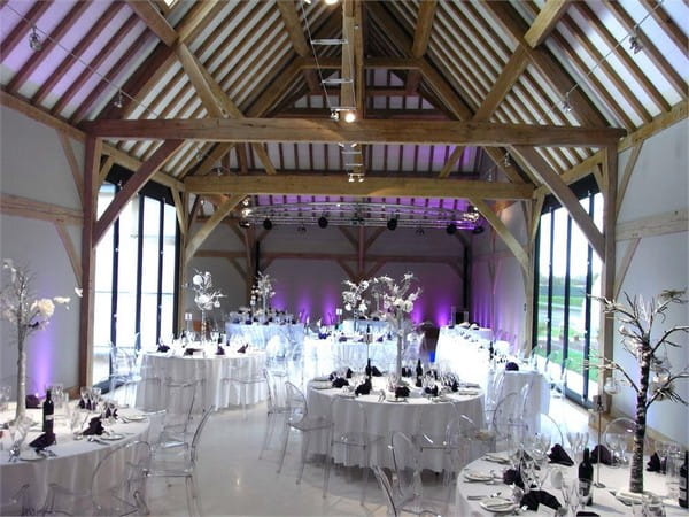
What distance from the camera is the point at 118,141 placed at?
31.6 ft

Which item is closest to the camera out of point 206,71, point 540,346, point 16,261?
point 16,261

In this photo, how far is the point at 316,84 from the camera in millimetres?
13664

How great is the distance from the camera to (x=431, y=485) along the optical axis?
5.55 meters

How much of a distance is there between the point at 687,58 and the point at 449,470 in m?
4.86

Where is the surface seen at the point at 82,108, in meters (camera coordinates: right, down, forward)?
(-3.76, -2.14, 8.11)

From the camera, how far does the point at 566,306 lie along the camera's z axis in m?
10.9

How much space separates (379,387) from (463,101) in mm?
7768

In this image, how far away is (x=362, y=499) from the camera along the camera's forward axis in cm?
520

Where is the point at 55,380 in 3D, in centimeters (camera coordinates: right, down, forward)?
(-401, 170, 786)

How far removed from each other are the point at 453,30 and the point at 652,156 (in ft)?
13.1

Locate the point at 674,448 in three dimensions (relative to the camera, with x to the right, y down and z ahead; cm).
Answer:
(225, 129, 386)

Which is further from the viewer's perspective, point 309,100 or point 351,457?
point 309,100

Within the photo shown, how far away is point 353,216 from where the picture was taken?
19.2 meters

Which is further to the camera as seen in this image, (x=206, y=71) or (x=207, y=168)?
(x=207, y=168)

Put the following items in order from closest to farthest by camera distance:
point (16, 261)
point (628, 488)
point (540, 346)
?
point (628, 488)
point (16, 261)
point (540, 346)

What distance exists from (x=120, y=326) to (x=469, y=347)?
673 cm

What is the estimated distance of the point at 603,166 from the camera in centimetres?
848

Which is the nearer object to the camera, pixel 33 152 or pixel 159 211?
pixel 33 152

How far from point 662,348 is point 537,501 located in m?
4.83

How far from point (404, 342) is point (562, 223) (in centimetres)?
410

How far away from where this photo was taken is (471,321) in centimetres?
1983

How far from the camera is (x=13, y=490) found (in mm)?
3662
